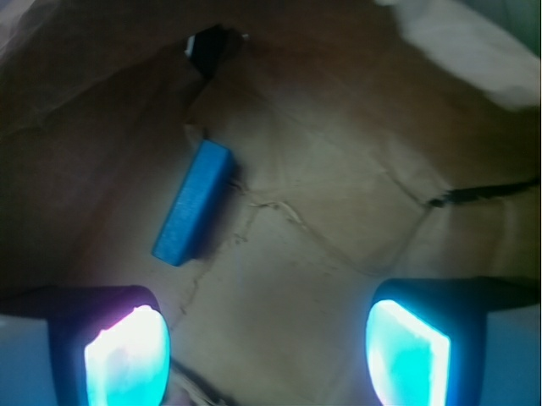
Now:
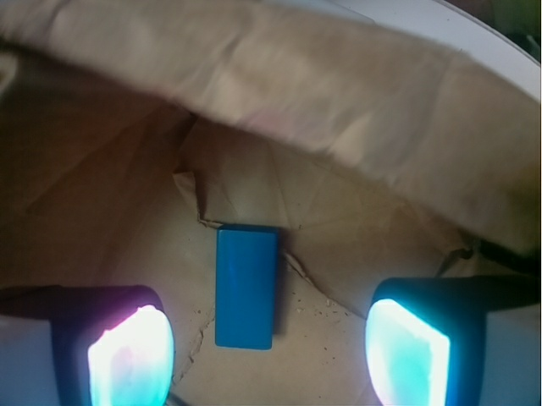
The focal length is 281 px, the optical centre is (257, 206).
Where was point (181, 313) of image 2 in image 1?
[176, 263]
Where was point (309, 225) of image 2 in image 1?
[304, 183]
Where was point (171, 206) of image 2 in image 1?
[175, 158]
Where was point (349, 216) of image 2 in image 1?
[339, 176]
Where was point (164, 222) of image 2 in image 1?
[167, 172]
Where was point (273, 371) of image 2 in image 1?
[267, 320]
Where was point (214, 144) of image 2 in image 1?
[221, 106]
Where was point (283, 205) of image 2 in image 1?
[281, 165]
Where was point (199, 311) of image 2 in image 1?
[195, 261]
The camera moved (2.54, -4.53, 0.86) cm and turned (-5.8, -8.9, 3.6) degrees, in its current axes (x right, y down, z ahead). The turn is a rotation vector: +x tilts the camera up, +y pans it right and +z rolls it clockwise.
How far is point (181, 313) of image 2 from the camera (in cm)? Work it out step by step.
Match in image 1: (176, 263)
Lens distortion: small
Corrected for the turn = (176, 263) rotated by (5.8, 8.9, -3.6) degrees = (225, 236)
Disparity in y = 236 − 313 = -77 px
Pixels from centre = 236 − 206 = 30 px
Depth = (focal length × move down − pixels from centre × move ahead) ÷ disparity = (281 × (-4.53) − 30 × 0.86) ÷ (-77) = (-1272.93 − 25.8) ÷ (-77) = -1298.73 ÷ (-77) = 16.9 cm
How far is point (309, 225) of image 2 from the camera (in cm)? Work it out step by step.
Match in image 1: (304, 183)
Lens distortion: small
Corrected for the turn = (304, 183) rotated by (5.8, 8.9, -3.6) degrees = (349, 148)
Disparity in y = 148 − 225 = -77 px
Pixels from centre = 148 − 206 = -58 px
Depth = (focal length × move down − pixels from centre × move ahead) ÷ disparity = (281 × (-4.53) − (-58) × 0.86) ÷ (-77) = (-1272.93 − (-49.88)) ÷ (-77) = -1223.05 ÷ (-77) = 15.9 cm
